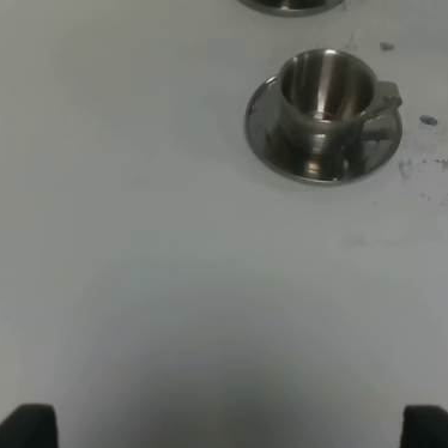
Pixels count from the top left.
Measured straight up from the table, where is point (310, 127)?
3.5 centimeters
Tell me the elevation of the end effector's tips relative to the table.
22.7 centimeters
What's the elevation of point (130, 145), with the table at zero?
0.0 centimeters
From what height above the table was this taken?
34.8 centimeters
